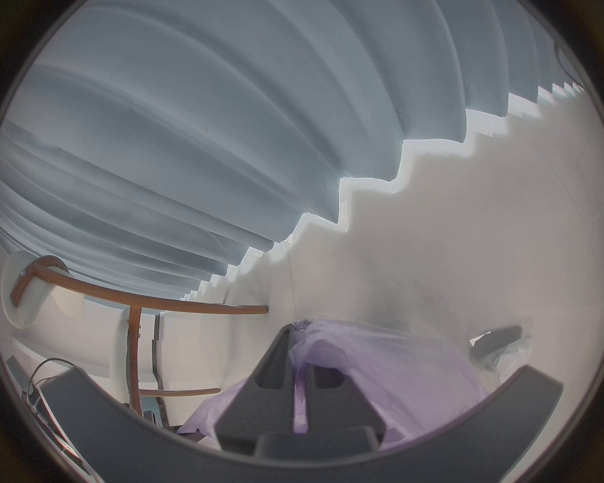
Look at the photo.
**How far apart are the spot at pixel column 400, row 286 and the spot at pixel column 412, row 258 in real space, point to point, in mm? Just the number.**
63

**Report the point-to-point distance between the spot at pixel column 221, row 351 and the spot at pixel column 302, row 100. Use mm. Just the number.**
928

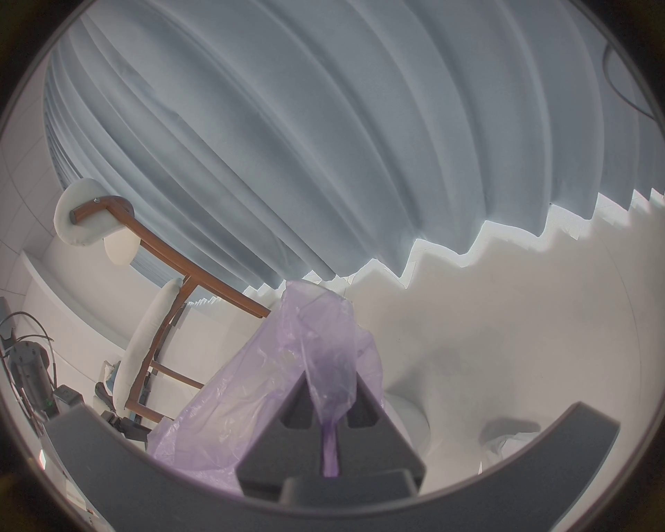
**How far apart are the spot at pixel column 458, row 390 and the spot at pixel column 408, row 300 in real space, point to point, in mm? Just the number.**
239

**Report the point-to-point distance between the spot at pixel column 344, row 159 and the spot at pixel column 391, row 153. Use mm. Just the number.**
112

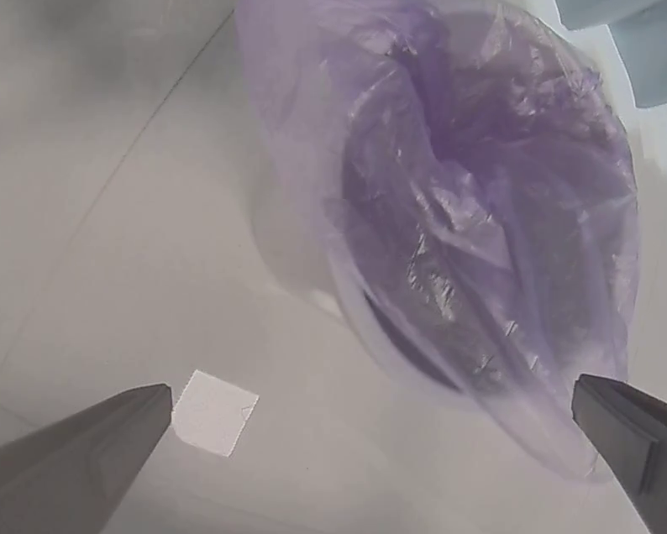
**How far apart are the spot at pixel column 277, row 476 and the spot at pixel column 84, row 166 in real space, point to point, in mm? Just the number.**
333

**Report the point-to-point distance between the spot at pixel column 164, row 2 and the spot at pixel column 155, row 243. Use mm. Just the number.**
229

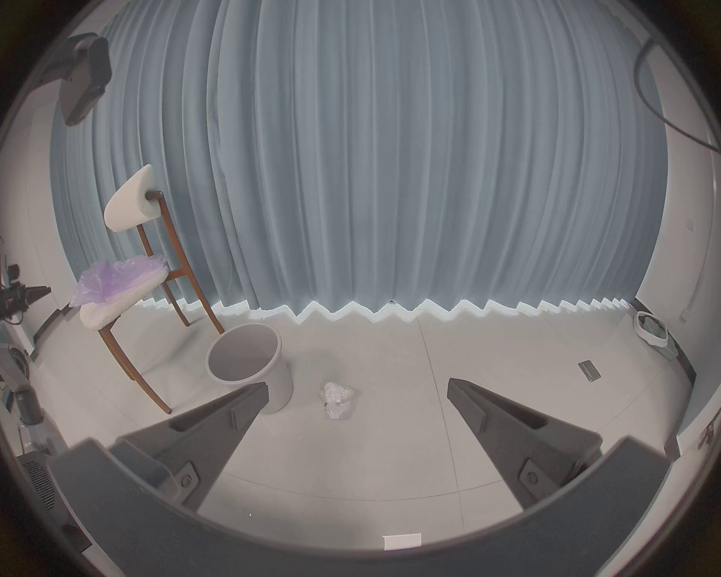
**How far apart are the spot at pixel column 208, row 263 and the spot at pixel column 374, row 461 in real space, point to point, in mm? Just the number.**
1049

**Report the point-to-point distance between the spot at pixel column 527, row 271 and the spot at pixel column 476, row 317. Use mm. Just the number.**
348

